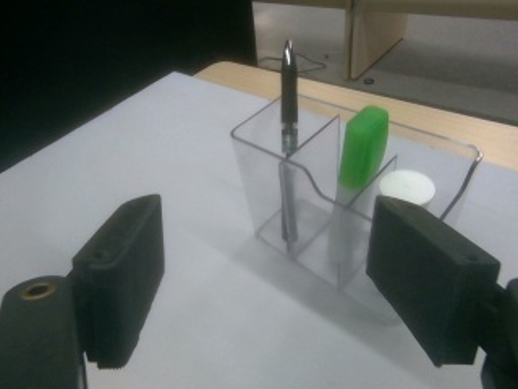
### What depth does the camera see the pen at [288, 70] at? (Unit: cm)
23.4 centimeters

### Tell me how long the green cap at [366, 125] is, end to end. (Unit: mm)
46 millimeters

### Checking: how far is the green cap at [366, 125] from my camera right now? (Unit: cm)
17.3 centimeters

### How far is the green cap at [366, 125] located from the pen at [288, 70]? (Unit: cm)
8.3 centimeters

